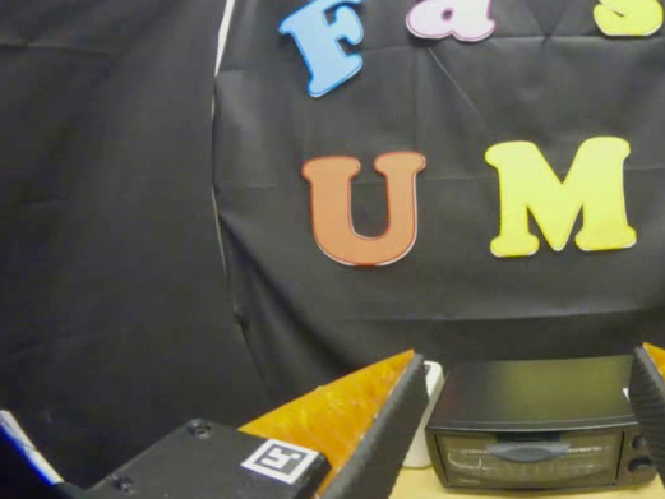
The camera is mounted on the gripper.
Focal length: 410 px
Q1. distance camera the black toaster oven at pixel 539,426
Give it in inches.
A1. roughly 18.2 inches

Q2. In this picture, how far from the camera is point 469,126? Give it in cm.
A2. roughly 89.5 centimetres

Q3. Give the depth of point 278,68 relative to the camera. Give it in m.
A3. roughly 1.053 metres

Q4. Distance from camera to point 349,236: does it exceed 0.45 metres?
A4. yes

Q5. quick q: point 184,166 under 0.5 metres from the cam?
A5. no

